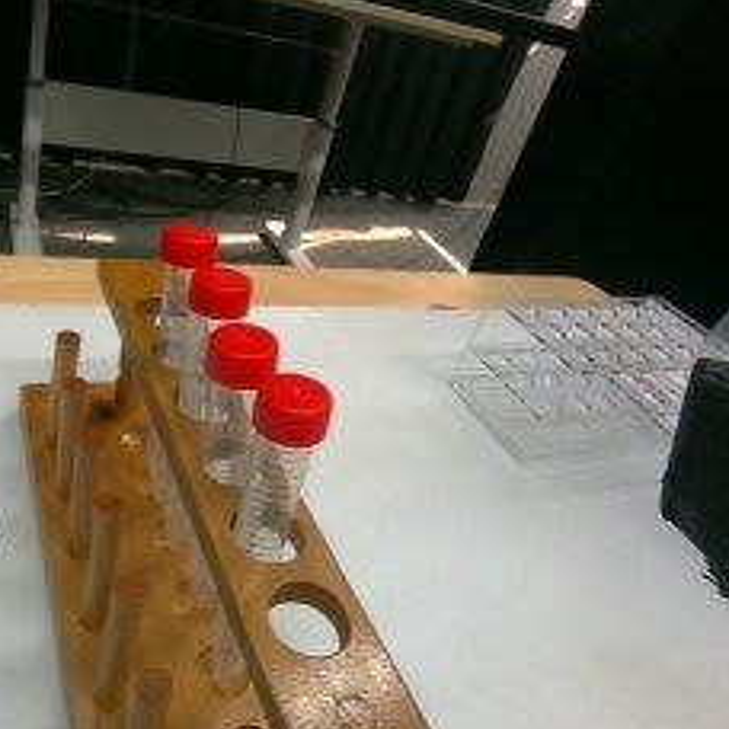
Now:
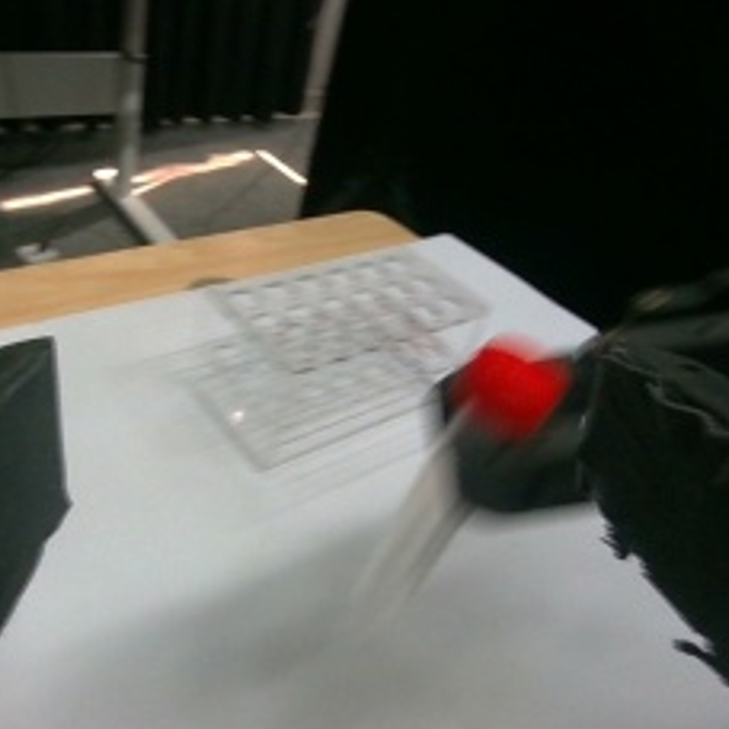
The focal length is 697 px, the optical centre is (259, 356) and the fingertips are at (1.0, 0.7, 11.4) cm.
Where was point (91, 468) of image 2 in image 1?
[370, 428]
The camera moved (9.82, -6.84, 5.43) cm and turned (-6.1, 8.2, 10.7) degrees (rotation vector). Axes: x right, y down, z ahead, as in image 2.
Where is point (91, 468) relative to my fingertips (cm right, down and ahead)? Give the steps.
In image 1: (370, 428)
Lens distortion: small
Corrected for the turn = (370, 428) rotated by (6.1, -8.2, -10.7) degrees = (274, 341)
Disparity in x = 274 - 91 = 183 px
Pixels from centre = 274 - 259 = 15 px
Depth = (focal length * move right - pixels from centre * move ahead) / disparity = (697 * 9.82 - 15 * 5.43) / 183 = (6844.54 - 81.45) / 183 = 6763.09 / 183 = 37.0 cm
Right of the camera = (x - centre x) * depth / focal length = (91 - 259) * 37.0 / 697 = -8.9 cm
Down from the camera = (y - centre y) * depth / focal length = (468 - 356) * 37.0 / 697 = 5.9 cm
From the fingertips = (right, down, depth) - fingertips = (-8.9, 5.9, 37.0) - (1.0, 0.7, 11.4) = (-9.9, 5.2, 25.6) cm
Between the fingers? no
